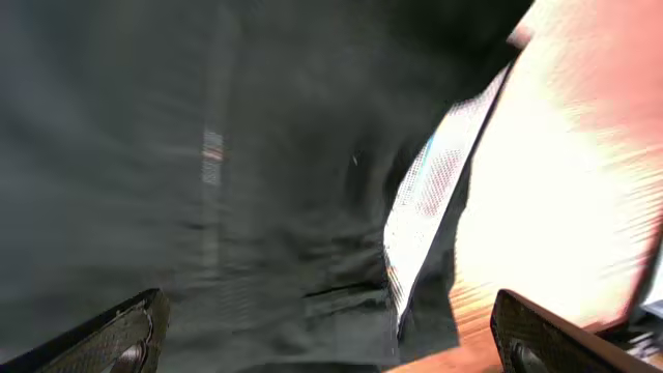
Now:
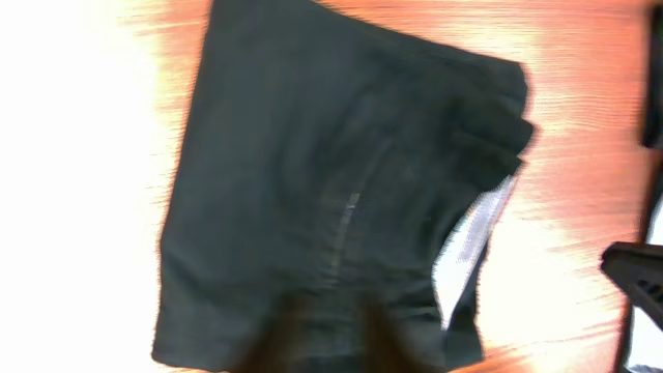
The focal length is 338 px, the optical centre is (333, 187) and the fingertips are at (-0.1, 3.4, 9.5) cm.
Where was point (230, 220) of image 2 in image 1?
out of view
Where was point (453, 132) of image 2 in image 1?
out of view
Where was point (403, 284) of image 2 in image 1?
[332, 260]
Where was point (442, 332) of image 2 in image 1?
[395, 318]
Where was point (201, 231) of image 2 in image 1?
out of view
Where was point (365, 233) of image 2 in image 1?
[252, 194]
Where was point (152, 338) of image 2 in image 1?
out of view
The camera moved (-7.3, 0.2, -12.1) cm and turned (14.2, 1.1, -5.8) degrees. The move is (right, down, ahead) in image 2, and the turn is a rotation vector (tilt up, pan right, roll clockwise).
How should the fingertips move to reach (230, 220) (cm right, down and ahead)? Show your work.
Match in image 1: out of view, so can't triangulate
Depth ≈ 25.5 cm
Right of the camera = (x - centre x) · depth / focal length = (230 - 333) · 25.5 / 338 = -7.8 cm
Down from the camera = (y - centre y) · depth / focal length = (220 - 187) · 25.5 / 338 = 2.5 cm
Offset = (right, down, depth) - fingertips = (-7.8, 2.5, 25.5) - (-0.1, 3.4, 9.5) = (-7.7, -0.9, 16.0) cm
Would the fingertips close on that exact spot? no
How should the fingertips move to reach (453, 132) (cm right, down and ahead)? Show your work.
Match in image 1: out of view, so can't triangulate
Depth ≈ 28.0 cm
Right of the camera = (x - centre x) · depth / focal length = (453 - 333) · 28.0 / 338 = 9.9 cm
Down from the camera = (y - centre y) · depth / focal length = (132 - 187) · 28.0 / 338 = -4.6 cm
Offset = (right, down, depth) - fingertips = (9.9, -4.6, 28.0) - (-0.1, 3.4, 9.5) = (10.0, -8.0, 18.5) cm
Would the fingertips close on that exact spot? no
